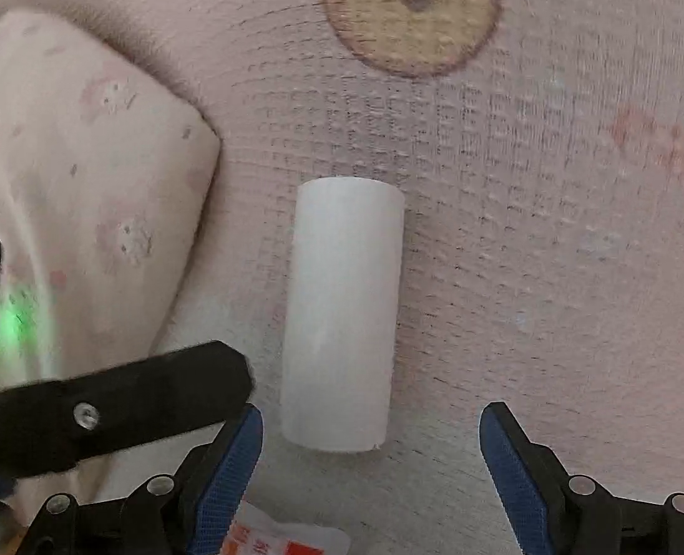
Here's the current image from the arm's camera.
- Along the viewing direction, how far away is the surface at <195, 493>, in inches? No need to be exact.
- 3 inches
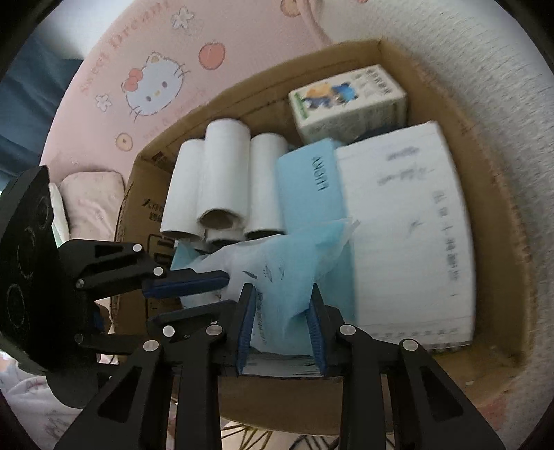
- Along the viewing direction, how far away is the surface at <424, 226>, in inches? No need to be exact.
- 4 inches
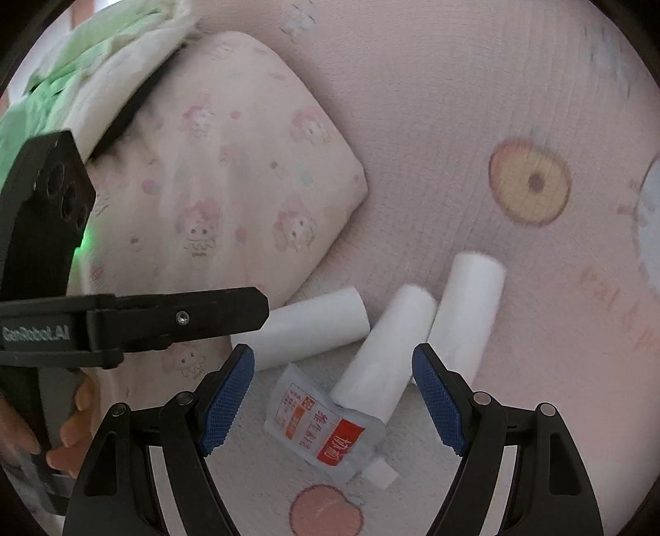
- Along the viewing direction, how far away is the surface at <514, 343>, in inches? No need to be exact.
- 7 inches
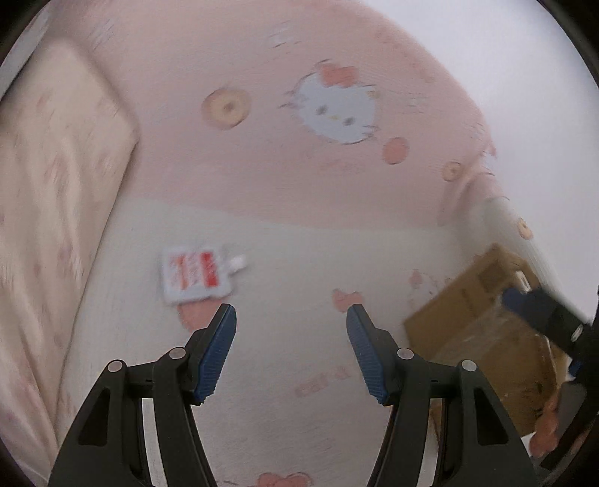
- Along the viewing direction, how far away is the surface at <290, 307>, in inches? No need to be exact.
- 10 inches
